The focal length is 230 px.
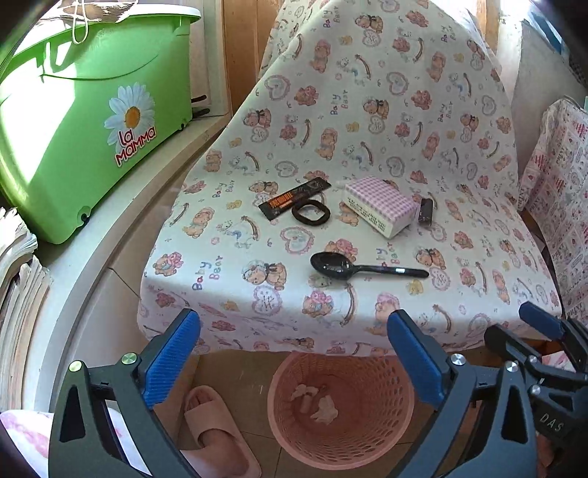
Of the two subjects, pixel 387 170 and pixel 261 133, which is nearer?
pixel 261 133

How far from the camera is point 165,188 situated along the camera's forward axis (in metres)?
0.307

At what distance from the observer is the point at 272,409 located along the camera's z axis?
0.891 feet

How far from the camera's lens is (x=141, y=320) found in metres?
0.223

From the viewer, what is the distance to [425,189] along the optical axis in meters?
0.287

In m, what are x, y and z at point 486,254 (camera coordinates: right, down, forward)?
(0.245, 0.011, 0.206)

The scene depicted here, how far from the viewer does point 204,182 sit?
0.286 m

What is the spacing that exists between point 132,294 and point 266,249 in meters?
0.212

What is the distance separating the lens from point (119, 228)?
21.9 cm

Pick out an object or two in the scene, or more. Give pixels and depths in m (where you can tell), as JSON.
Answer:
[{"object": "brown ring", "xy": [311, 213]}, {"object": "dark snack wrapper", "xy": [294, 198], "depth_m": 0.251}, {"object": "bear-print cloth", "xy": [367, 110], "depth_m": 0.257}, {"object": "pink perforated plastic wastebasket", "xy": [341, 444]}, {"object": "small dark tube", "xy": [425, 212], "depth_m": 0.236}, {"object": "pink-checked tissue pack", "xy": [378, 205], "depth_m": 0.212}]

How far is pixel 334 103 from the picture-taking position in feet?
0.857

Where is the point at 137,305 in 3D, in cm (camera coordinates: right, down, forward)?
(-22.2, 8.5, 26.1)

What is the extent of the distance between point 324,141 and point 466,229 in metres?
0.234

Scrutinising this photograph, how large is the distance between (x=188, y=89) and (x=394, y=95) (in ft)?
1.271

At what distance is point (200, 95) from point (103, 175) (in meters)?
0.311

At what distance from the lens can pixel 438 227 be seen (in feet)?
0.772

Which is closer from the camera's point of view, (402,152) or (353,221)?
(353,221)

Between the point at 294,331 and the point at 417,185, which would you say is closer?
the point at 294,331
